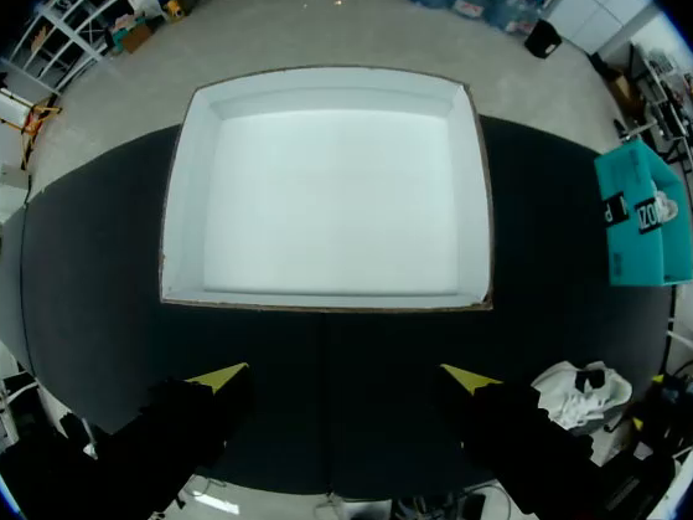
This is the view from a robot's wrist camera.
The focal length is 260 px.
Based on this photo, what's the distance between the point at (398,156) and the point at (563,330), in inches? 16.6in or so.
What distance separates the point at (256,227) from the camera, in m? It's roughly 0.351m from the lens.
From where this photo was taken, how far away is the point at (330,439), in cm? Estimated at 33.8cm.
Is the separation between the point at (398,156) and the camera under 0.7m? Yes.
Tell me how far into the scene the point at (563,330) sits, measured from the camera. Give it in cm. Approximately 34.1cm.
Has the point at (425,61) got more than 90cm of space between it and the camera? No.
